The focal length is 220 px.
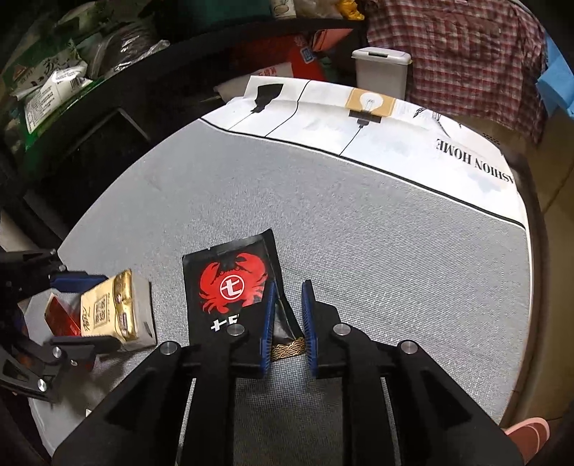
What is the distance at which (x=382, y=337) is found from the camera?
10.4 centimetres

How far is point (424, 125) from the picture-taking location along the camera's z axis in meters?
0.193

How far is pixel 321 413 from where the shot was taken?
8.7 centimetres

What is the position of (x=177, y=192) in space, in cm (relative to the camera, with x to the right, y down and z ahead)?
(-11.4, -4.5, 20.7)

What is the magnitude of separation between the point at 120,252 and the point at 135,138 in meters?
0.322

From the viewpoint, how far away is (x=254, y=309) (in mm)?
93

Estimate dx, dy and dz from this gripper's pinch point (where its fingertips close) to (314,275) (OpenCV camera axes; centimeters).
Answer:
(1.6, -1.2, 0.6)

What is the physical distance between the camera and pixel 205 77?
390 millimetres

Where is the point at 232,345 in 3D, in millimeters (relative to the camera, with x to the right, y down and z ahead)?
(-19, 38, 69)

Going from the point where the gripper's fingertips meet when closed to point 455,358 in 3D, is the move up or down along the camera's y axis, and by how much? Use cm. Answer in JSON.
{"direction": "down", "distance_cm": 3.3}

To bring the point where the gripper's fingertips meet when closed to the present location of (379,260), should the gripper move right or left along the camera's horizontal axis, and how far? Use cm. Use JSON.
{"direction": "right", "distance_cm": 5.8}

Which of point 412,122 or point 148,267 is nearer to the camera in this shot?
point 148,267

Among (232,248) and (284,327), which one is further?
(232,248)

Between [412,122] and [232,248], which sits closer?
[232,248]

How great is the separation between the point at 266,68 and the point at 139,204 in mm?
438

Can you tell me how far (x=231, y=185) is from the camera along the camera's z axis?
0.651 feet

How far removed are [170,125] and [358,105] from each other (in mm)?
412

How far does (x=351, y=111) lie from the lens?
23.1cm

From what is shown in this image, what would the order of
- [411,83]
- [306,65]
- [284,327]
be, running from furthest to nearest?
[411,83] → [306,65] → [284,327]

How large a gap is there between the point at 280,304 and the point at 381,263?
69 mm

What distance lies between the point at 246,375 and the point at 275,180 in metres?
0.161

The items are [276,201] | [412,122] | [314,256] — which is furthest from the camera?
[412,122]

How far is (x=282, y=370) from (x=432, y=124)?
0.913 ft

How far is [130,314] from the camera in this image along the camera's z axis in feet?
0.355

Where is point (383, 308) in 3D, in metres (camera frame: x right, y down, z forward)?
(0.056, 0.042, 0.114)

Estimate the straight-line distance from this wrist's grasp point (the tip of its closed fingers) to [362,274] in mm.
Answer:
47

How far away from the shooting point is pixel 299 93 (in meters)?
0.263
